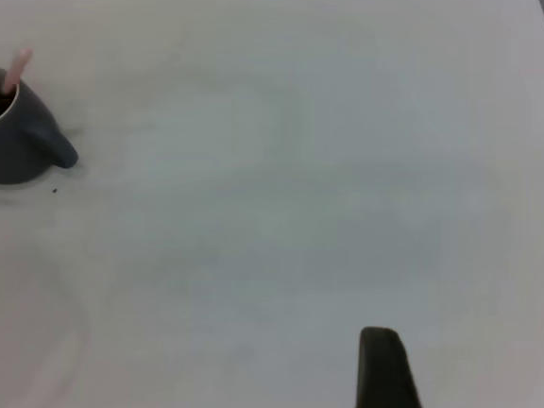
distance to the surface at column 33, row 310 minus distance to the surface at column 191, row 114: -10 centimeters
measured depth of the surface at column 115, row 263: 52 centimeters
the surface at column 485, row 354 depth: 46 centimeters
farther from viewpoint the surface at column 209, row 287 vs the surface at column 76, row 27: The surface at column 76, row 27
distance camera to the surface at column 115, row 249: 53 centimeters
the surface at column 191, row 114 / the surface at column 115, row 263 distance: 18 centimeters
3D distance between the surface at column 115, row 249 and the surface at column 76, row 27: 30 centimeters
